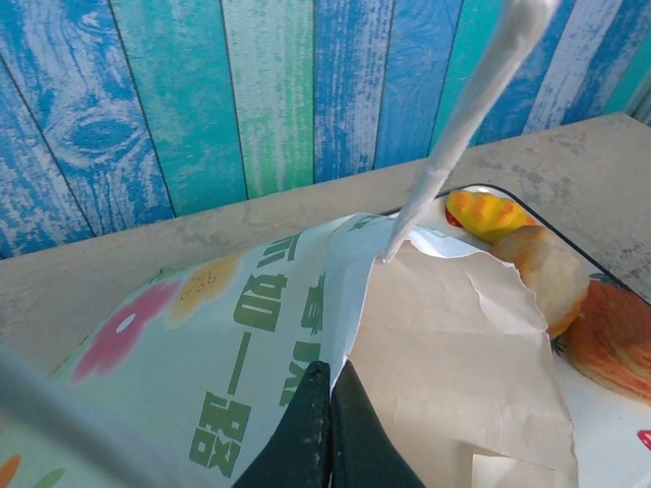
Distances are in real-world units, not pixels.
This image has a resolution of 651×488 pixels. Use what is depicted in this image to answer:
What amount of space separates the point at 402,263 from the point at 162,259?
0.357 metres

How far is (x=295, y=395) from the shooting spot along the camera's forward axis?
7.4 centimetres

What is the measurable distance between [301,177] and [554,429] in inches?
17.17

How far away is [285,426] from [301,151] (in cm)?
48.0

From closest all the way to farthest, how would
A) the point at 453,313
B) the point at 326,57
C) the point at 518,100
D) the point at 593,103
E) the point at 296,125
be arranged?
the point at 453,313 < the point at 326,57 < the point at 296,125 < the point at 518,100 < the point at 593,103

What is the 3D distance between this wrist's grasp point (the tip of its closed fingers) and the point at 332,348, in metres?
0.008

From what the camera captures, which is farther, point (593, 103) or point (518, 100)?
point (593, 103)

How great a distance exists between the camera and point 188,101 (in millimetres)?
420

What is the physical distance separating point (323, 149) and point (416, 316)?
16.00 inches

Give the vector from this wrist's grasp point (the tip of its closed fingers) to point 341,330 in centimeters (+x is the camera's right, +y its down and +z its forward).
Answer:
(0.3, -1.2, 0.4)

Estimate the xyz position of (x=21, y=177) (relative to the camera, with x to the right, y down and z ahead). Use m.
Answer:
(-0.312, -0.069, 0.401)

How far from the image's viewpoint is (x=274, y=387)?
132mm

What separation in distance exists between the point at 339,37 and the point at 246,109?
13.1 centimetres

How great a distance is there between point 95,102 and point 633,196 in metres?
0.678

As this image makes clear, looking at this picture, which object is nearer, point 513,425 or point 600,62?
point 513,425

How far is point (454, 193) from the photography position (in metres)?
0.486

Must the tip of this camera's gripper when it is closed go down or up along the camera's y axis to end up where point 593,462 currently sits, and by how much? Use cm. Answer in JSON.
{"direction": "down", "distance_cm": 13.9}

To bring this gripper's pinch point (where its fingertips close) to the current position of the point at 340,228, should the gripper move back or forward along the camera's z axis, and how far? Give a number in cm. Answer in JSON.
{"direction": "forward", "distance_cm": 4.9}

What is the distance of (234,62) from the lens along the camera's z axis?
412 mm

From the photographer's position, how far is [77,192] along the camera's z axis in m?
0.435

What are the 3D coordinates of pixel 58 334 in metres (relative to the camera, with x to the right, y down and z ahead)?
(-0.253, 0.085, 0.370)

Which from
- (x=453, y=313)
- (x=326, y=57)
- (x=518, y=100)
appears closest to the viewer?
(x=453, y=313)

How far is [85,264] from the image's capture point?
0.429 metres

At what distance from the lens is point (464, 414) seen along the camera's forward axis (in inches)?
6.51

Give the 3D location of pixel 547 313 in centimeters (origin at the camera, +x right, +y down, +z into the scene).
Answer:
(19.3, 6.1, 34.5)

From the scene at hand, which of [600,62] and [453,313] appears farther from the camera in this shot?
[600,62]

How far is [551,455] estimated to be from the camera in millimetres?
169
